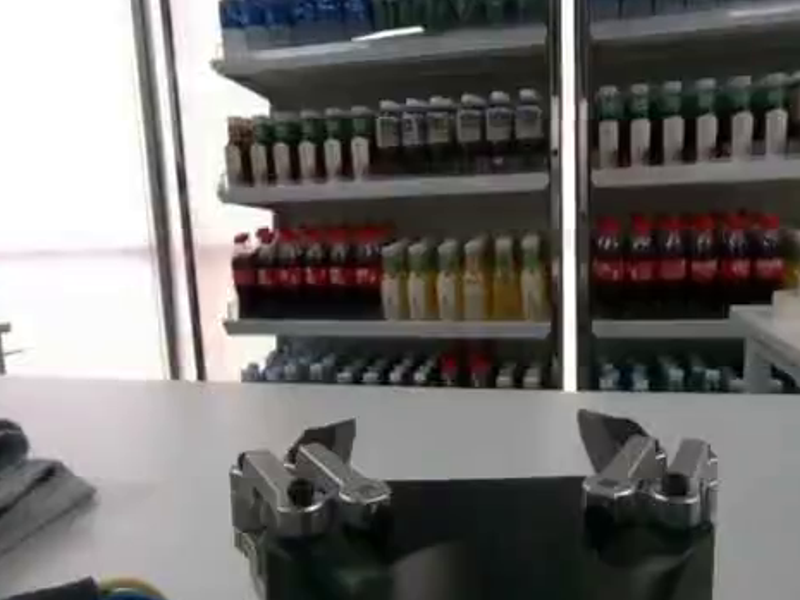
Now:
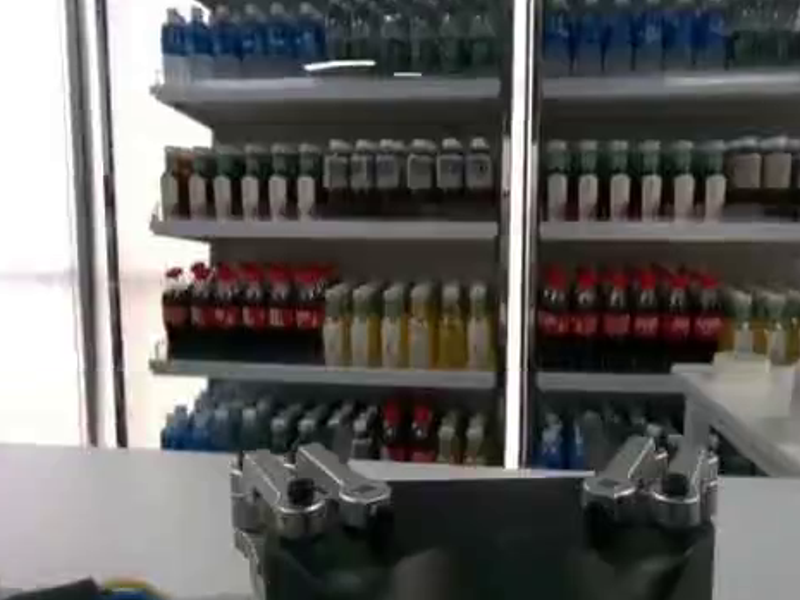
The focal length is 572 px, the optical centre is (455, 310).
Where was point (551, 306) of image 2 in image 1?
[605, 255]
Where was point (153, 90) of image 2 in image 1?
[214, 64]
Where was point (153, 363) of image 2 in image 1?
[226, 323]
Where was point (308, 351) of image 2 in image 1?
[369, 307]
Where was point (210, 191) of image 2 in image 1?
[270, 158]
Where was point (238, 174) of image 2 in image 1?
[295, 140]
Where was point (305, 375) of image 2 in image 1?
[366, 330]
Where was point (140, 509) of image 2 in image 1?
[223, 426]
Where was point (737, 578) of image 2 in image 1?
[779, 475]
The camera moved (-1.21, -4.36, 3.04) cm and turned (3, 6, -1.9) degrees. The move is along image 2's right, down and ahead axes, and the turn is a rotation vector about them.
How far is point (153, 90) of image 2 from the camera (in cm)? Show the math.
In image 1: (214, 64)
Lens distortion: small
Without the rotation = (214, 64) rotated by (-3, -6, 1.9) degrees = (154, 78)
Shift in y = 78 - 90 = -12 px
Pixels from centre = 78 - 310 = -232 px
Depth = (focal length × move down - pixels from centre × move ahead) / shift = (572 × (-4.36) - (-232) × 3.04) / (-12) = (-2493.92 - (-705.28)) / (-12) = -1788.64 / (-12) = 149.1 cm
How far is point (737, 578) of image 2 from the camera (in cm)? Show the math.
In image 1: (779, 475)
Lens distortion: small
Without the rotation = (779, 475) rotated by (-3, -6, 1.9) degrees = (703, 508)
Shift in y = 508 - 578 = -70 px
Pixels from centre = 508 - 310 = 198 px
Depth = (focal length × move down - pixels from centre × move ahead) / shift = (572 × (-4.36) - 198 × 3.04) / (-70) = (-2493.92 - 601.92) / (-70) = -3095.84 / (-70) = 44.2 cm
